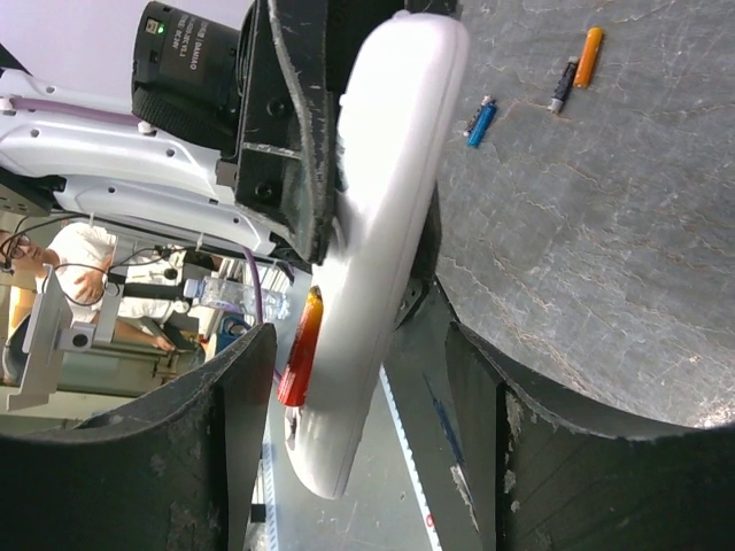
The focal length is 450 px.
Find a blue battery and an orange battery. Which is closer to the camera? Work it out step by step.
Blue battery: at (488, 111), depth: about 42.9 cm
Orange battery: at (595, 33), depth: about 33.2 cm
Depths: 33.2 < 42.9
Answer: orange battery
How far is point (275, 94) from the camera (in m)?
0.160
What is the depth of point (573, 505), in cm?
6.2
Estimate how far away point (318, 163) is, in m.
0.111
